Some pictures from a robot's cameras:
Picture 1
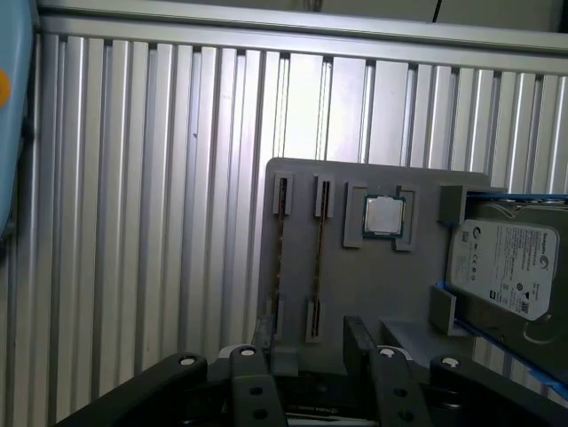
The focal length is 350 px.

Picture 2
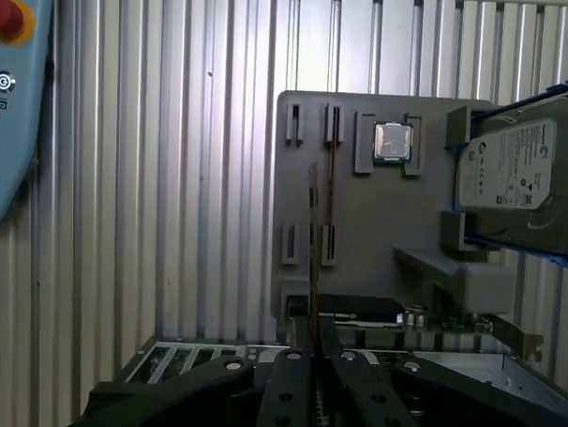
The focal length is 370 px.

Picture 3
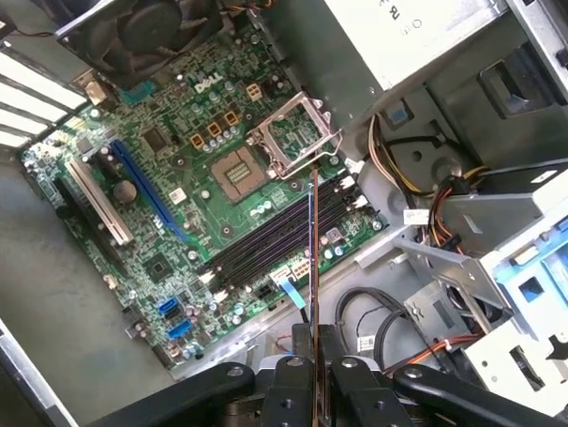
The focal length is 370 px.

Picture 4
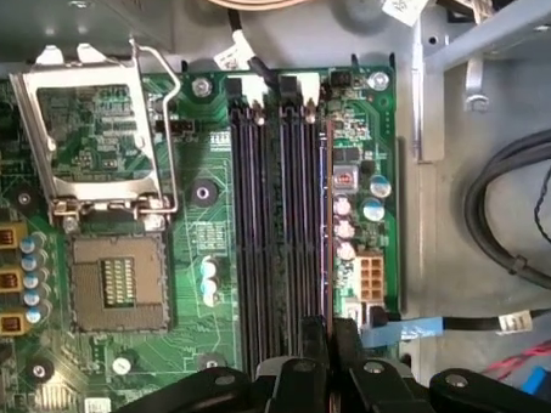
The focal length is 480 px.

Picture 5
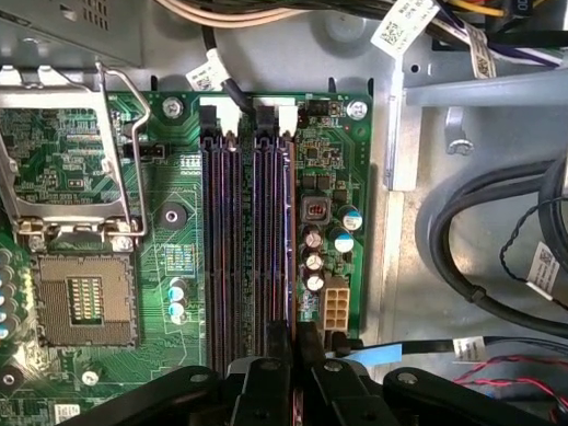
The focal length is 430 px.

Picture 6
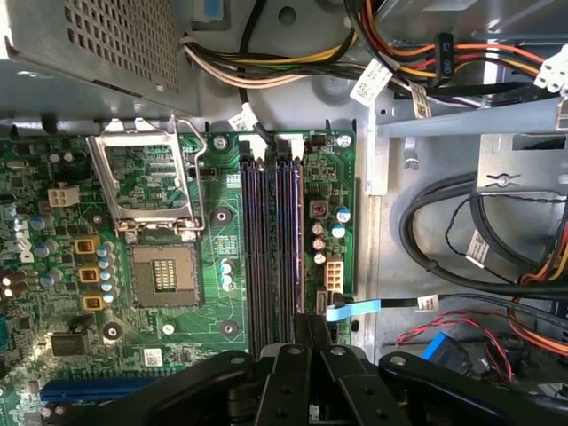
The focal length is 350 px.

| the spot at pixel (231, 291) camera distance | 22.4 cm |
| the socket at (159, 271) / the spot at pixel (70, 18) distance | 16.4 cm |
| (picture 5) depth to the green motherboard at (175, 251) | 18.0 cm |
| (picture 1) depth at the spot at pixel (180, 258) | 32.0 cm |
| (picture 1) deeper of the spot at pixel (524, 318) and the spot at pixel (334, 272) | The spot at pixel (334, 272) |
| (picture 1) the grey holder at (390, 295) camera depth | 32.1 cm |
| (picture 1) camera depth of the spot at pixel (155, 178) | 31.5 cm |
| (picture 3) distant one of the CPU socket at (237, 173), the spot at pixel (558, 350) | The CPU socket at (237, 173) |
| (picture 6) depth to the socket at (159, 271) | 21.9 cm |
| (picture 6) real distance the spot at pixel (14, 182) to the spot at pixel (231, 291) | 14.3 cm |
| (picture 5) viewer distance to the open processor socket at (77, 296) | 18.0 cm |
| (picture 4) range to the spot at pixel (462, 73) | 20.2 cm |
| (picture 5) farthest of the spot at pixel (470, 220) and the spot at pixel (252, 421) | The spot at pixel (470, 220) |
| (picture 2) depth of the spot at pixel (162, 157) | 34.7 cm |
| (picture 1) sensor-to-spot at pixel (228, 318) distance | 32.5 cm |
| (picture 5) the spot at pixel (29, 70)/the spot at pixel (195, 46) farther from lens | The spot at pixel (195, 46) |
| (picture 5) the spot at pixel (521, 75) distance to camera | 9.8 cm |
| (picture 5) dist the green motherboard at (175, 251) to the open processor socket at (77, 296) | 4.7 cm |
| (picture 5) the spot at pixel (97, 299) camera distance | 18.1 cm |
